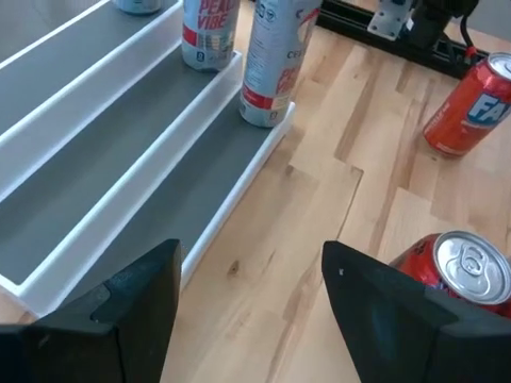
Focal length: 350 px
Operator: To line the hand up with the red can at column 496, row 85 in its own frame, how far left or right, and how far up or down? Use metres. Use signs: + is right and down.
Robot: (0.287, -0.041)
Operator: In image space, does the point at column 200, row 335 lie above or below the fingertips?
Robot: below
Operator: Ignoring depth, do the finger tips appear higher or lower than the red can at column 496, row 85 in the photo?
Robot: lower
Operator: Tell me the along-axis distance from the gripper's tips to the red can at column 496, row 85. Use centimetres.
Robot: 29.2
